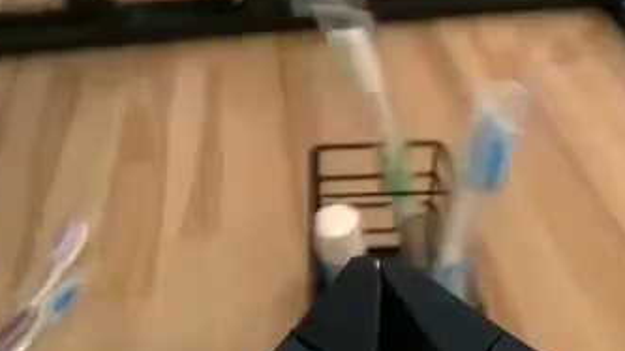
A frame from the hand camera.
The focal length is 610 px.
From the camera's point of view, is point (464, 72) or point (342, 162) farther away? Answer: point (464, 72)
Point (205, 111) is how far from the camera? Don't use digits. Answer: five hundred forty millimetres
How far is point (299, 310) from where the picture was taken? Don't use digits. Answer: three hundred seventy-four millimetres
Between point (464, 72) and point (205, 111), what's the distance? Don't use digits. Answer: two hundred forty millimetres
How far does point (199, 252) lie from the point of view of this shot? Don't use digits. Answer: four hundred fifteen millimetres
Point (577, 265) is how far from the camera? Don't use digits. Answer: three hundred ninety millimetres
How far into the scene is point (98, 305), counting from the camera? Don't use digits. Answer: three hundred eighty-five millimetres
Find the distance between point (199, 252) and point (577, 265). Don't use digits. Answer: two hundred forty-eight millimetres
